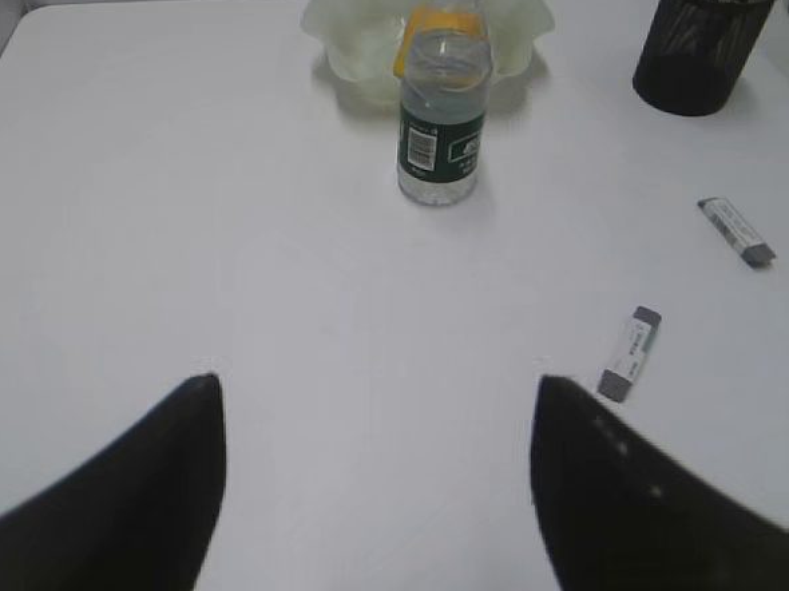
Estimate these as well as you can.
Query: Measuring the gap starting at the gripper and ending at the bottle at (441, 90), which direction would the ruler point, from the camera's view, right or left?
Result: Right.
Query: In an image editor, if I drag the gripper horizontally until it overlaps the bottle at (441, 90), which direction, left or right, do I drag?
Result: Right.
